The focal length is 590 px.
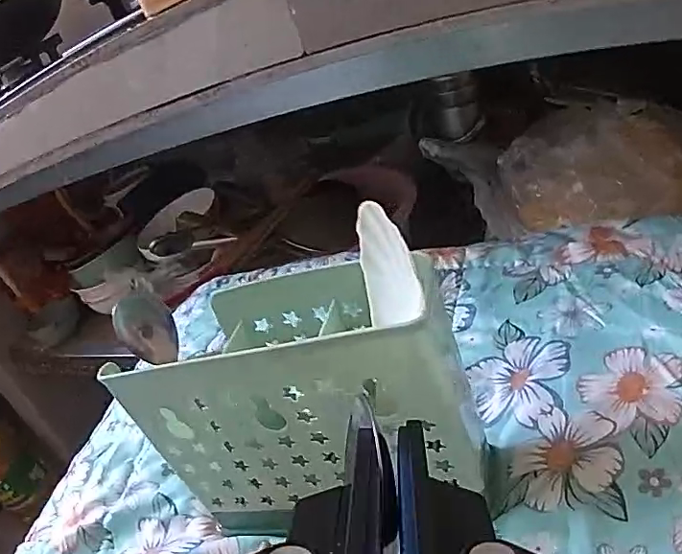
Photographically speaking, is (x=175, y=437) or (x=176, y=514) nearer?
(x=175, y=437)

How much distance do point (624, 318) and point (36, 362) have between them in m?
1.06

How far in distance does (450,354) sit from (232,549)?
0.20m

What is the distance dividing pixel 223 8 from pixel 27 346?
0.94 metres

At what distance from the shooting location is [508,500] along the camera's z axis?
0.31m

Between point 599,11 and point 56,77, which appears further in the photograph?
point 56,77

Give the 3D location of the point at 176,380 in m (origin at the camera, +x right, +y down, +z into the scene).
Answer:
(-0.084, 0.052, 0.290)

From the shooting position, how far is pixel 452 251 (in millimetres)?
504

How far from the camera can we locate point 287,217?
781mm

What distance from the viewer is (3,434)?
3.710ft

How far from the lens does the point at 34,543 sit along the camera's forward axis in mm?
414

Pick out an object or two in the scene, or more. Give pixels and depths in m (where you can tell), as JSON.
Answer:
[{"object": "mint-green utensil holder", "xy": [286, 406], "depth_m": 0.284}, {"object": "thin metal spoon", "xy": [388, 536]}, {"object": "white scalloped spoon", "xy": [390, 266], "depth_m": 0.259}, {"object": "floral cloth", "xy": [660, 396], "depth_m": 0.306}]

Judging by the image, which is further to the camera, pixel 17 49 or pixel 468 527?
pixel 17 49

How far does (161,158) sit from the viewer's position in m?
1.29

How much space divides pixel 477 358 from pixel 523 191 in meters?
0.24

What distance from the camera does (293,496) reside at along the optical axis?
32.8 centimetres

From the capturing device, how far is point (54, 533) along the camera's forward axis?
0.41m

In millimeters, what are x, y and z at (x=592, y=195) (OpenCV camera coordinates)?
(230, -78, 507)
